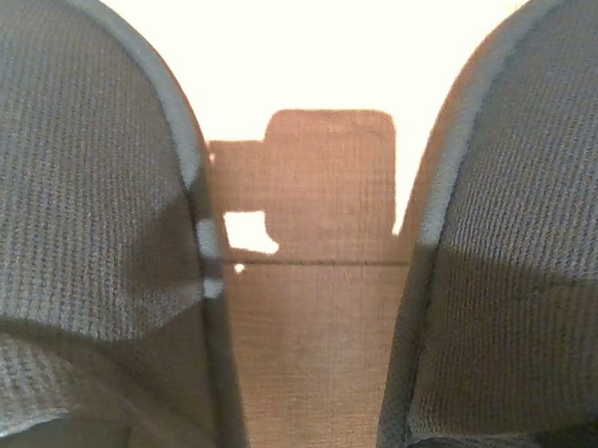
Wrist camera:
Need depth of the spot at 294,47 from the camera. Roughly is fine. Tell me briefly.
Maybe 0.14 m.

Need depth of the spot at 309,161 from the camera. Roughly is fine. Tell me briefly.
Roughly 0.15 m.

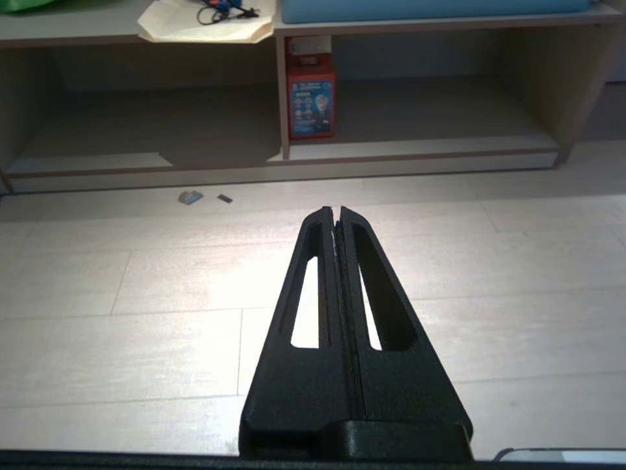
Need depth of the spot at 295,180 from the camera. Roughly is fine. Tell me briefly.
Maybe 1.23 m.

Need depth of the spot at 225,38 from the camera. Roughly is fine. Tell me briefly.
Roughly 0.88 m.

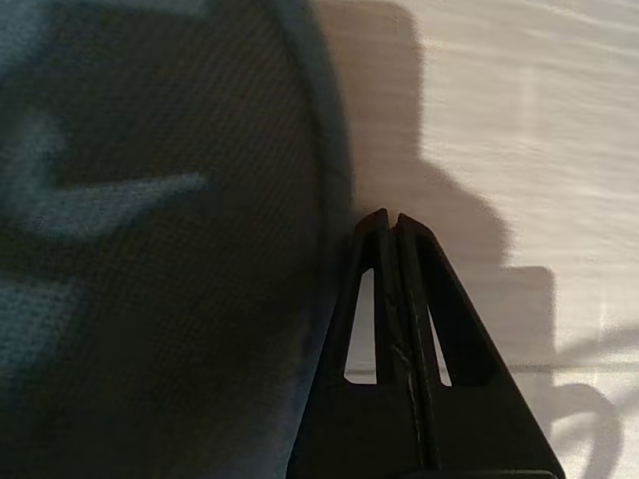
Need depth of the spot at 633,73 from the camera. Roughly is fine. Tell me briefly.
Maybe 0.10 m.

Need depth of the spot at 512,104 from the camera. Roughly is fine. Tell me briefly.
Roughly 0.10 m.

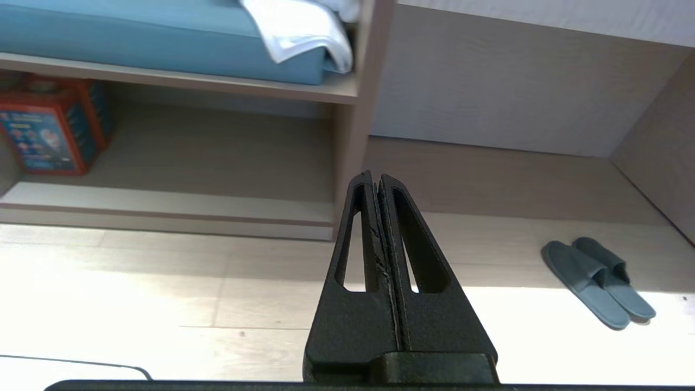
Need depth of the spot at 162,160 from the camera. Roughly is fine. Tell me briefly.
Maybe 0.97 m.

Need depth of the spot at 112,347 from the camera. Roughly is fine. Tell me briefly.
Roughly 0.68 m.

